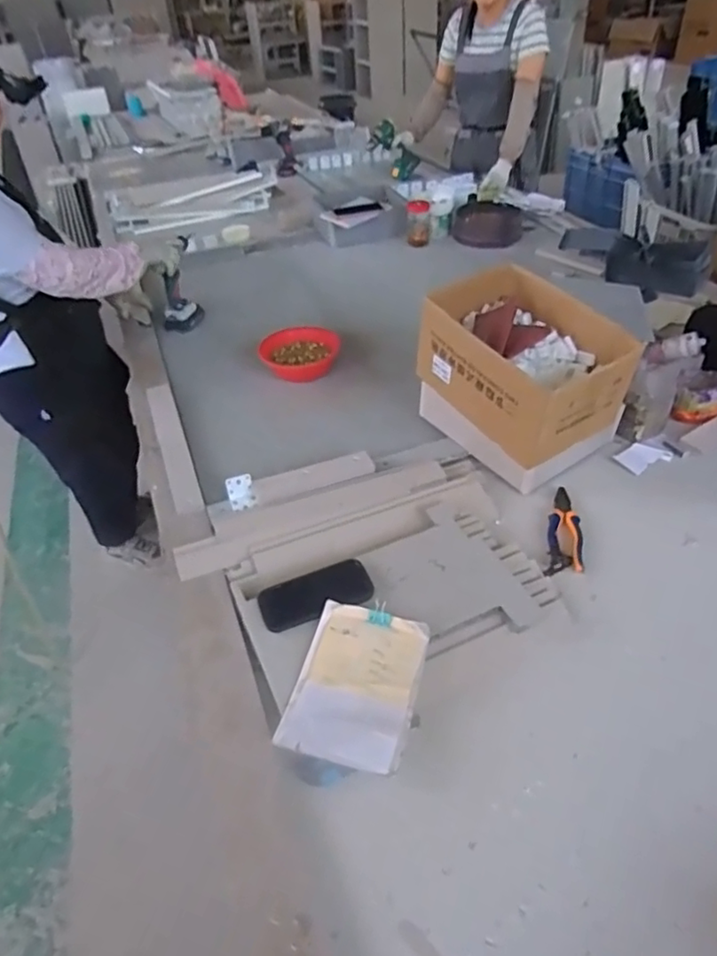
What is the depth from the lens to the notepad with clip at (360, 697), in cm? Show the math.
Edge pixels: (379, 610), (330, 763)
Actual size across the view ≈ 21.9 cm
Size in pixels = √((379 − 330)² + (763 − 610)²) = 161 px
Focal length ≈ 620 px
Depth = focal length × actual size / size in pixels = 620 × 21.9 / 161 = 84.3 cm
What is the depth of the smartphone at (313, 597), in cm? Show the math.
Edge pixels: (261, 615), (370, 577)
Actual size across the view ≈ 17.6 cm
Size in pixels = √((370 − 261)² + (615 − 577)²) = 115 px
Depth = focal length × actual size / size in pixels = 620 × 17.6 / 115 = 94.9 cm
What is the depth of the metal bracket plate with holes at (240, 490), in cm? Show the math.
Edge pixels: (237, 475), (244, 509)
Actual size across the view ≈ 6.6 cm
Size in pixels = √((244 − 237)² + (509 − 475)²) = 35 px
Depth = focal length × actual size / size in pixels = 620 × 6.6 / 35 = 116.9 cm
